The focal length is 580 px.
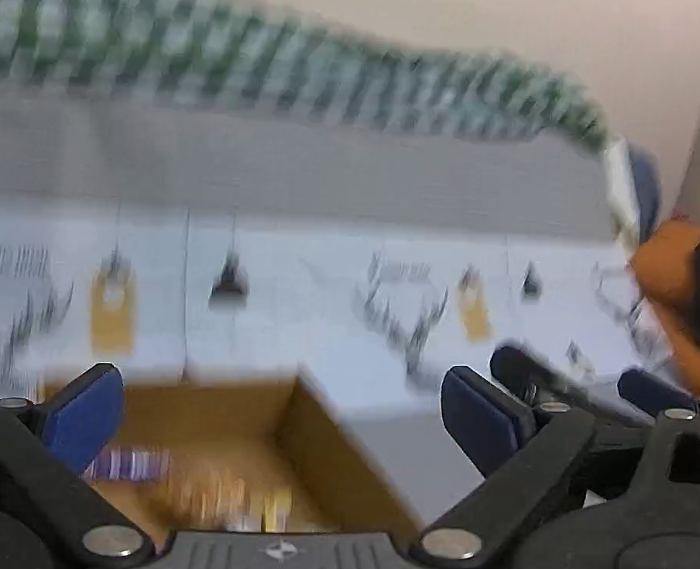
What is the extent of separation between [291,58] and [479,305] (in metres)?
0.546

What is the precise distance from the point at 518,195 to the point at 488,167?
9.9cm

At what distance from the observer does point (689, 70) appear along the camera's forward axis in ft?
5.475

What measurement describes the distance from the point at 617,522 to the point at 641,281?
1.430 m

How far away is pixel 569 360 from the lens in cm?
108.0

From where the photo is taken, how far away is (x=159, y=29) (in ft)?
2.365

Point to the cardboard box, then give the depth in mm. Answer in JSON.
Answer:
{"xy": [341, 462], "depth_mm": 557}

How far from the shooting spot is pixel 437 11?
1.079 m

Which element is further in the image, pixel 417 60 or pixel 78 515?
pixel 417 60

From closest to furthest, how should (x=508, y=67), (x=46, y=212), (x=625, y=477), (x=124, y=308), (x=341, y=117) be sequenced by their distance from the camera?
(x=625, y=477)
(x=46, y=212)
(x=124, y=308)
(x=341, y=117)
(x=508, y=67)

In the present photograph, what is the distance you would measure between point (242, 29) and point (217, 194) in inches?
10.63

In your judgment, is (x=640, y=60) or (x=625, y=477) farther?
(x=640, y=60)

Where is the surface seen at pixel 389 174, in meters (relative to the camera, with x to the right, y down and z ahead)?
(0.067, -0.184, 0.956)

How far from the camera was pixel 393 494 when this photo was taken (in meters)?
0.488

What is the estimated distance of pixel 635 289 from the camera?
127.1 centimetres

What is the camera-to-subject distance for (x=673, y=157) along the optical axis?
1.792 meters

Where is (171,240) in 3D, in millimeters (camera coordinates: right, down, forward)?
(-247, -59, 772)

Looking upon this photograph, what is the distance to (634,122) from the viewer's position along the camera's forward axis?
1.583m
